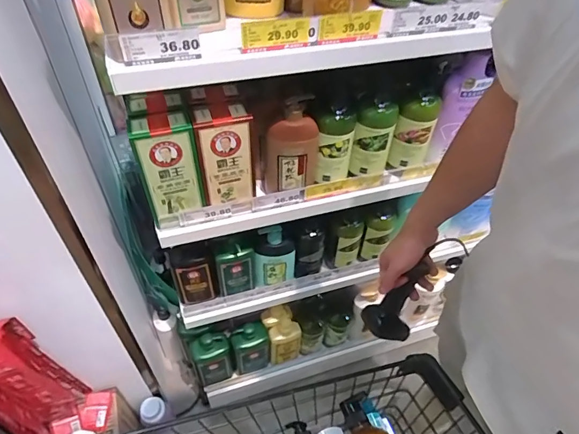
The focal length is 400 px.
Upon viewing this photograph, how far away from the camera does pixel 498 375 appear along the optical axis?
0.520 m

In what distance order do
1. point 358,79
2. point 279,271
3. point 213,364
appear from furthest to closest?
point 213,364
point 279,271
point 358,79

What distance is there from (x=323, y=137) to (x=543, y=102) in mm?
436

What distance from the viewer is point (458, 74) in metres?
0.720

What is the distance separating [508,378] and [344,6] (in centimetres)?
52.0

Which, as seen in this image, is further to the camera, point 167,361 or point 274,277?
point 167,361

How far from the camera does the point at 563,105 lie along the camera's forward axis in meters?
0.257

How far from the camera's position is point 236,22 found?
61.0 cm

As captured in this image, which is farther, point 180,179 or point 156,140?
point 180,179

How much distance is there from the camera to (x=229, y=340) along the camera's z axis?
1073mm

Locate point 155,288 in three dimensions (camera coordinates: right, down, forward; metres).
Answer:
(-0.388, 0.207, 1.166)

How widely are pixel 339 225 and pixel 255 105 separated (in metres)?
0.349

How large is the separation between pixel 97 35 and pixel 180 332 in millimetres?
950

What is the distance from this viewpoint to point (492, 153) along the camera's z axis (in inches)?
19.93

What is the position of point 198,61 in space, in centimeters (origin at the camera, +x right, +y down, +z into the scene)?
(-11.6, -19.7, 51.1)

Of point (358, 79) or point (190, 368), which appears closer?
point (358, 79)

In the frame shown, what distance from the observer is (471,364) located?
1.863ft

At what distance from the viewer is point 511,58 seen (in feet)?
1.328

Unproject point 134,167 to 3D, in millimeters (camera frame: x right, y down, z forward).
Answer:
(-508, -161, 1327)

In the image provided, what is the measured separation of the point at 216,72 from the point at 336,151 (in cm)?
27.6

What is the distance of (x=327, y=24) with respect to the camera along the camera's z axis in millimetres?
536

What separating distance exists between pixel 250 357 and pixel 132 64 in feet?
2.685

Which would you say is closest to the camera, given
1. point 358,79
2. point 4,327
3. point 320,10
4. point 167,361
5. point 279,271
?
point 320,10
